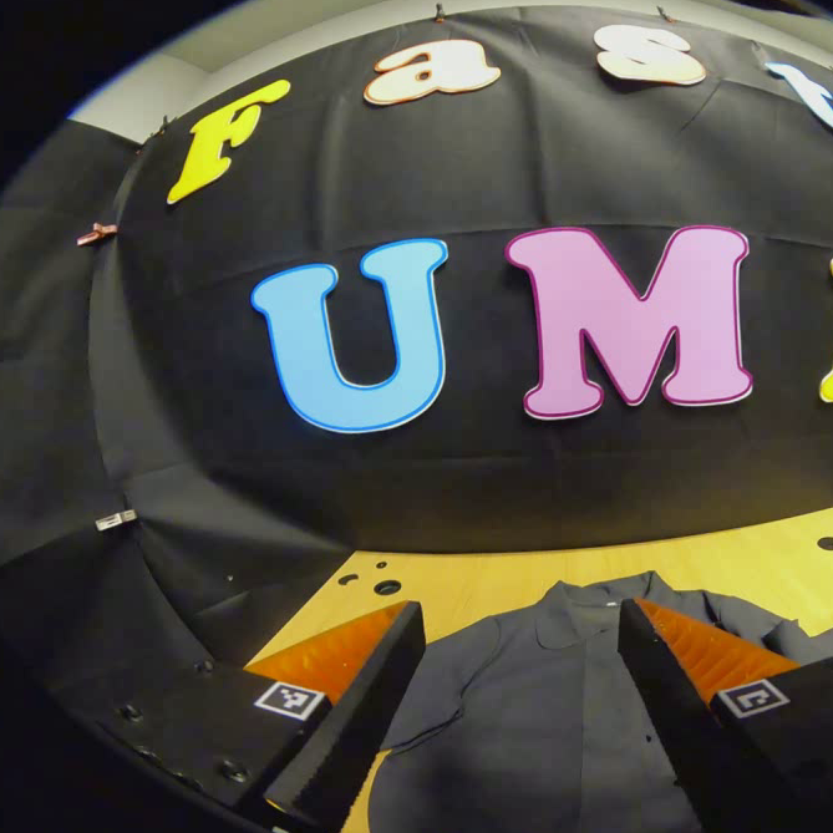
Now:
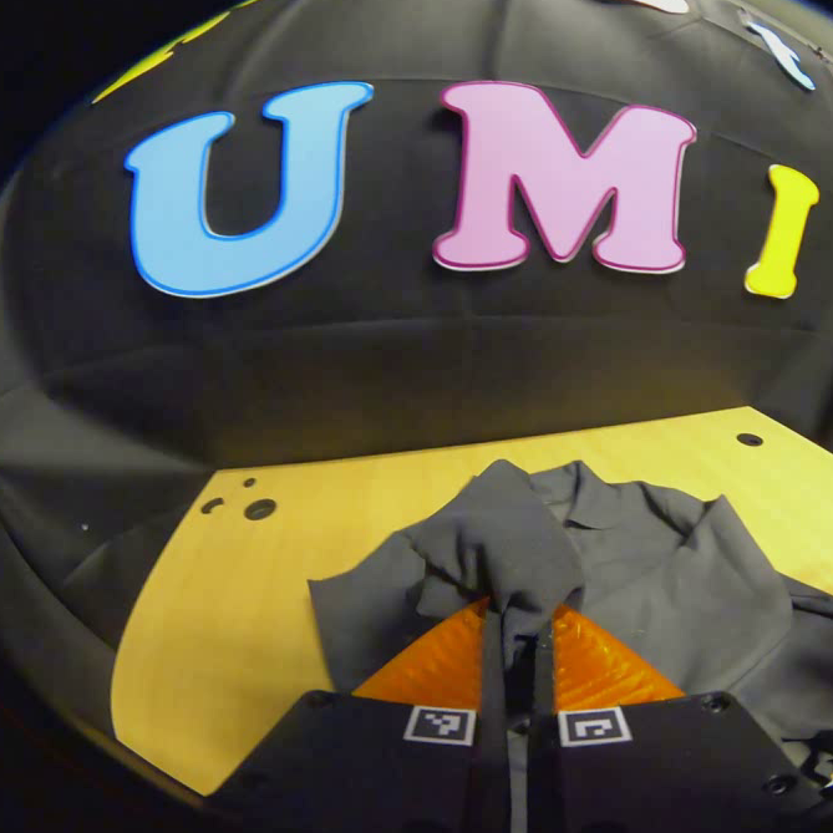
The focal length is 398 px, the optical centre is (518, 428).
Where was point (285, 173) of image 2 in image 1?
[395, 334]
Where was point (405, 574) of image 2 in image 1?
[486, 646]
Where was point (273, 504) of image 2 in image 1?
[398, 585]
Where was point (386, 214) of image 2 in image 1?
[483, 371]
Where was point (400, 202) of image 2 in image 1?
[492, 360]
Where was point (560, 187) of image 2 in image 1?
[625, 334]
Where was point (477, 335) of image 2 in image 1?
[569, 465]
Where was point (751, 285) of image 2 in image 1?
[827, 395]
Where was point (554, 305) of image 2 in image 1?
[632, 442]
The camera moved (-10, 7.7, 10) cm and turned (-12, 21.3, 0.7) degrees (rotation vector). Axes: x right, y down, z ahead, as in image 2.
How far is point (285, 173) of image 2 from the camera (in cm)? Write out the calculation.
Same point in image 1: (395, 334)
Lens distortion: too large to triangulate
Depth ≈ 30.7 cm
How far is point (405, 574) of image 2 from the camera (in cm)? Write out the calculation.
Same point in image 1: (486, 646)
Lens distortion: too large to triangulate
Depth ≈ 37.7 cm
